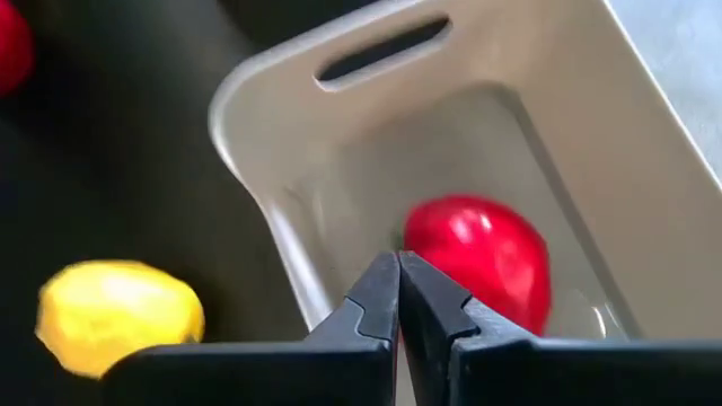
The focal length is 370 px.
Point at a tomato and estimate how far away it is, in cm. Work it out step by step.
Pixel: (484, 254)
Edges: (420, 204), (550, 291)
Size in pixels = √((550 - 420)² + (291 - 204)²) = 156 px
True size ≈ 5.6 cm
Depth = focal length × true size / size in pixels = 370 × 5.6 / 156 = 13.3 cm
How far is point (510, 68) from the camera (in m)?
0.170
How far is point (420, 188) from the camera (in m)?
0.188
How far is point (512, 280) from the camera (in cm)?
12.5
